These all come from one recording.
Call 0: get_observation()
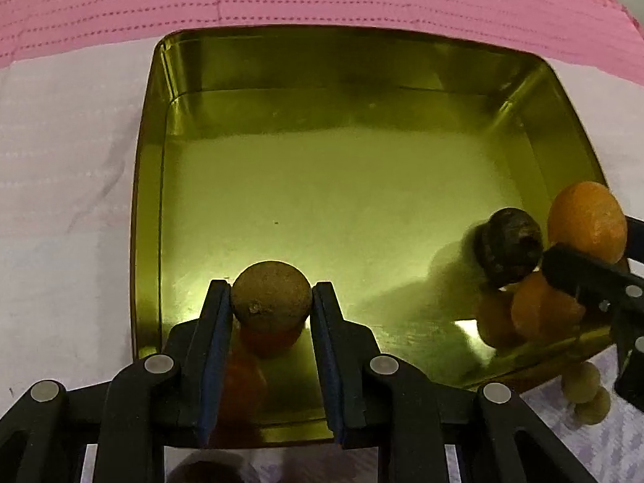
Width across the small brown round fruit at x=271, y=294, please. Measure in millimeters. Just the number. 24
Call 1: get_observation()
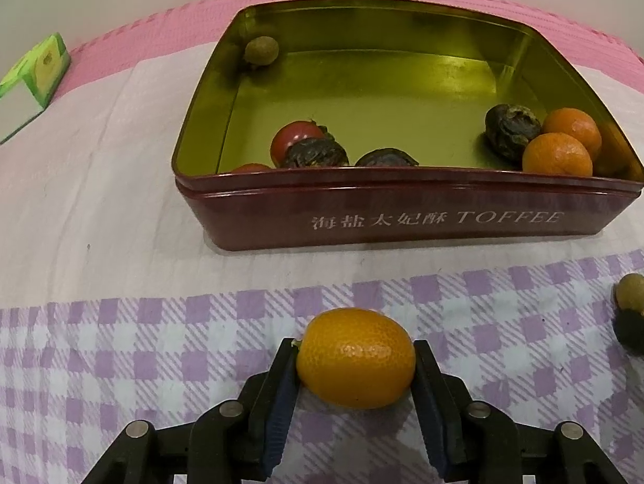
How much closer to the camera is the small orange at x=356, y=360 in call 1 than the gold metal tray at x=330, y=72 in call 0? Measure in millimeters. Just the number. 110
